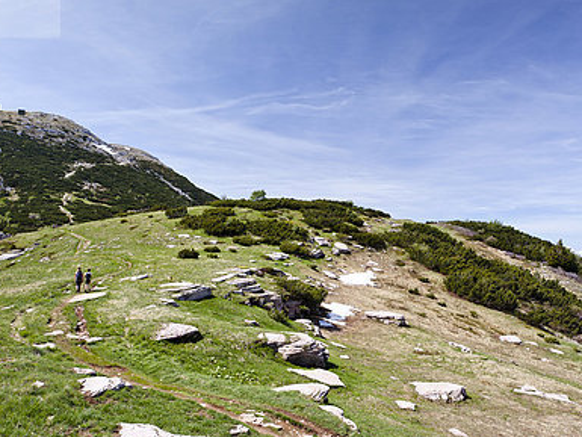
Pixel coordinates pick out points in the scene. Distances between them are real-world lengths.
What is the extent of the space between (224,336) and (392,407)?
9.84m

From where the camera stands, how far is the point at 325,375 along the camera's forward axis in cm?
1837

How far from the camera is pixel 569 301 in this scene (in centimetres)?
3700

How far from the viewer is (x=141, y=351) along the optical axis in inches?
701

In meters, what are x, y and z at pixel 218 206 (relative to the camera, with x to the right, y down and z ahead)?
(-13.73, -1.96, 63.70)

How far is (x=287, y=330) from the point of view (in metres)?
23.7

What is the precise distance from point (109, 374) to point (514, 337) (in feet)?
104

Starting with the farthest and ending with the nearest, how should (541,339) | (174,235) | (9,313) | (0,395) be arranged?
(174,235) → (541,339) → (9,313) → (0,395)

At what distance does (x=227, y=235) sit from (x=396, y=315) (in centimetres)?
2616

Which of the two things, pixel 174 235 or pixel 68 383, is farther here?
pixel 174 235

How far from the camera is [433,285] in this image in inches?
1621

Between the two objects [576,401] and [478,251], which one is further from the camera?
[478,251]

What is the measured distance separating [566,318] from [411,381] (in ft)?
83.3

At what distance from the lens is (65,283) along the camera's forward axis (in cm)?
2864

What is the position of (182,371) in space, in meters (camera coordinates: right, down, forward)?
(-5.35, 7.57, 16.29)

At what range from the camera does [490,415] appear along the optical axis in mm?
16393

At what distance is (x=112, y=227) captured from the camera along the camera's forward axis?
52297 millimetres

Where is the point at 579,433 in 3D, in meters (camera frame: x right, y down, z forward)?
(13.23, 9.92, 15.44)

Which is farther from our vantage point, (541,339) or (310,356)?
(541,339)

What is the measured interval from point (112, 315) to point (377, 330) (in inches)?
780

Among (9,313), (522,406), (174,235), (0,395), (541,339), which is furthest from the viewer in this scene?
(174,235)

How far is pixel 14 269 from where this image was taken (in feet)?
119

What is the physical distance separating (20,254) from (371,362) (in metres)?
45.1
